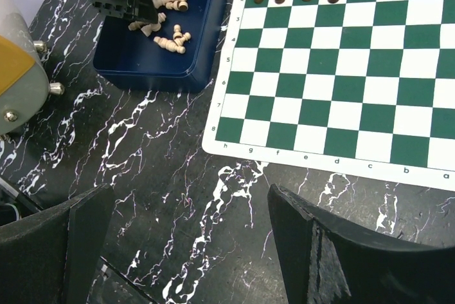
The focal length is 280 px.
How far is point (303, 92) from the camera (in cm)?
38.1
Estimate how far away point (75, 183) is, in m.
0.481
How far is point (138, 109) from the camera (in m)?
0.471
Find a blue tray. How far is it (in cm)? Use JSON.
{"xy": [120, 48], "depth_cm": 50.7}
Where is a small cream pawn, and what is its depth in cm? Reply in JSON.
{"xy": [186, 35], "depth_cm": 45.6}
